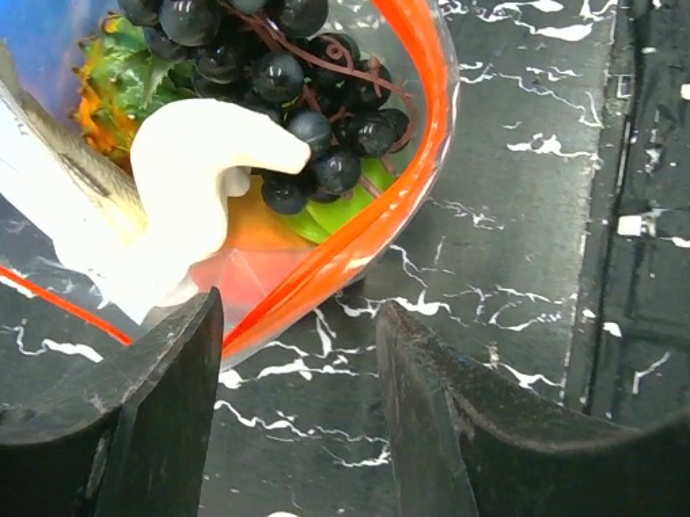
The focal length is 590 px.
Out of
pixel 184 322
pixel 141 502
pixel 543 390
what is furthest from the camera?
pixel 543 390

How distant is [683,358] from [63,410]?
306 millimetres

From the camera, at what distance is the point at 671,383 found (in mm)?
303

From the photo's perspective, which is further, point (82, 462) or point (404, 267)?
point (404, 267)

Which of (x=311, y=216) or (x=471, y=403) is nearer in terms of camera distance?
(x=471, y=403)

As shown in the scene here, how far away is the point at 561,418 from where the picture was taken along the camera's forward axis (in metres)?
0.081

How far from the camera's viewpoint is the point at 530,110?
323mm

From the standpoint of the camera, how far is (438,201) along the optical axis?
1.078 feet

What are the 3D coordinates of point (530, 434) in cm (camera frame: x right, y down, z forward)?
(2.2, 2.1, 7.1)

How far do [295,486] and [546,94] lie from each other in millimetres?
257

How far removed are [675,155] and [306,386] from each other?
231mm

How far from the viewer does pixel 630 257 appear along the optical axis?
1.021 ft

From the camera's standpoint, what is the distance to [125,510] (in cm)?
8.0

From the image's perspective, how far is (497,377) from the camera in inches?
3.94

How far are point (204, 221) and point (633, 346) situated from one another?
23.1 cm

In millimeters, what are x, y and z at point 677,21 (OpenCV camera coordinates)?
(173, -125, 313)

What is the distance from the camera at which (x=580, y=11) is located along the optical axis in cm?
32.1

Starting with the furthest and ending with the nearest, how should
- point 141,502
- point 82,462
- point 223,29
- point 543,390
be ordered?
point 543,390 > point 223,29 > point 141,502 > point 82,462

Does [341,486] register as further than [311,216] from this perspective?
Yes

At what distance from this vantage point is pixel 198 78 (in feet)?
0.631

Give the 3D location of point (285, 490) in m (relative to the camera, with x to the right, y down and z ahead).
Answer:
(-0.034, 0.132, 0.334)

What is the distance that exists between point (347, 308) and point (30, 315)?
21.2 cm

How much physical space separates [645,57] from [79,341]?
0.368m
